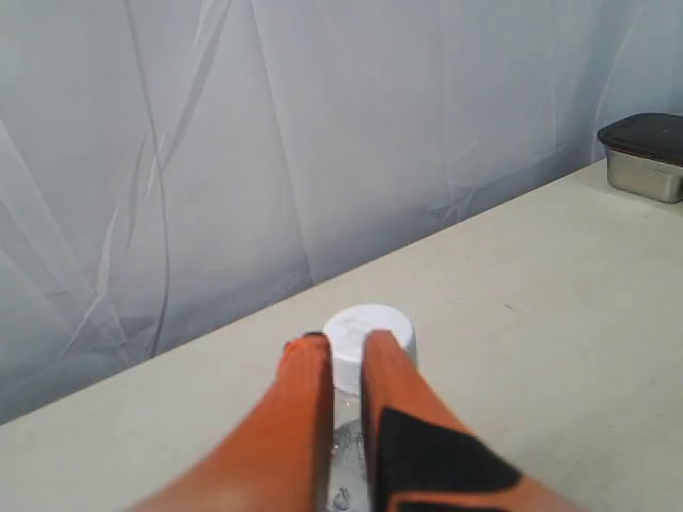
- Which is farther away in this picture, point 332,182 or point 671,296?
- Point 332,182.
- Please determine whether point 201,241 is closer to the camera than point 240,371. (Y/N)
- N.
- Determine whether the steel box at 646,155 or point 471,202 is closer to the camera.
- The steel box at 646,155.
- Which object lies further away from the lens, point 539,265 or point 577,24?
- Point 577,24.
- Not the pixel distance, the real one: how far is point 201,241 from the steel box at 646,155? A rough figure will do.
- 60cm.
